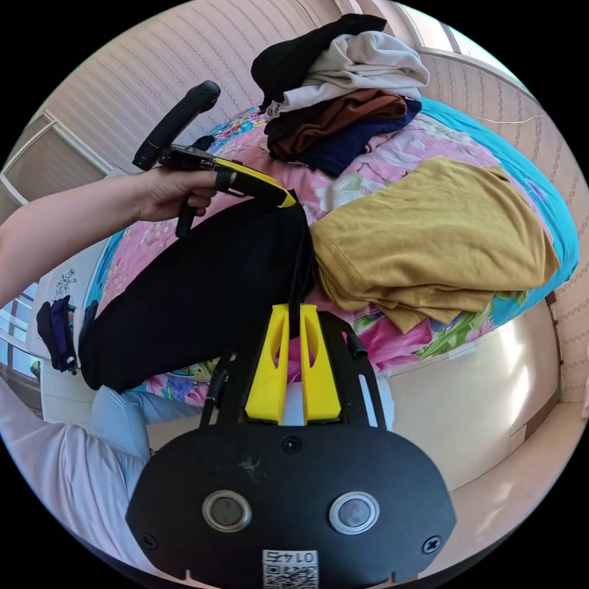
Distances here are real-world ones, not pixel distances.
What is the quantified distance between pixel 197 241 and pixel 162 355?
20.4cm

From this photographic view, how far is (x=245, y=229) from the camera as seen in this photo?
0.240 m

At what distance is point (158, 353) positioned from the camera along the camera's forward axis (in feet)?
0.786

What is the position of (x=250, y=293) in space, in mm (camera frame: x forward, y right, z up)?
(210, -53, 1)

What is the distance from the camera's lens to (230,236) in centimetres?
24.7

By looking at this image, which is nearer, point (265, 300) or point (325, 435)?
point (325, 435)

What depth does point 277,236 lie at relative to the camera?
220 mm

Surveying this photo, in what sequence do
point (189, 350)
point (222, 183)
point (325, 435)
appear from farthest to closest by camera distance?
point (189, 350) → point (222, 183) → point (325, 435)

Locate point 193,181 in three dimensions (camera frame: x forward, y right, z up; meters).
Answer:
(0.155, -0.111, 0.126)

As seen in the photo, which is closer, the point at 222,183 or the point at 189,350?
the point at 222,183

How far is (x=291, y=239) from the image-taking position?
0.208 m

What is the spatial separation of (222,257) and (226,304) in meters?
0.070

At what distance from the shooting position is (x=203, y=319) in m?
0.226

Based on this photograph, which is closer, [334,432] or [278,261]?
[334,432]

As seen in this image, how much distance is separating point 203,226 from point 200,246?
0.149ft

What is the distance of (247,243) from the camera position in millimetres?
232

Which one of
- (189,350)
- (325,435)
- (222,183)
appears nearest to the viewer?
(325,435)

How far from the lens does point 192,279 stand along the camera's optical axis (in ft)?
0.822

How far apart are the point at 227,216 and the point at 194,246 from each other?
0.249 feet

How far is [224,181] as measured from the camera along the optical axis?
164 mm

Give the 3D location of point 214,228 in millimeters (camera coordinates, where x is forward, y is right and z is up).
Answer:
(268, -132, 111)

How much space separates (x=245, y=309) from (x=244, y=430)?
172mm

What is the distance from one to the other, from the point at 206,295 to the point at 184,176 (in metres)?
0.156
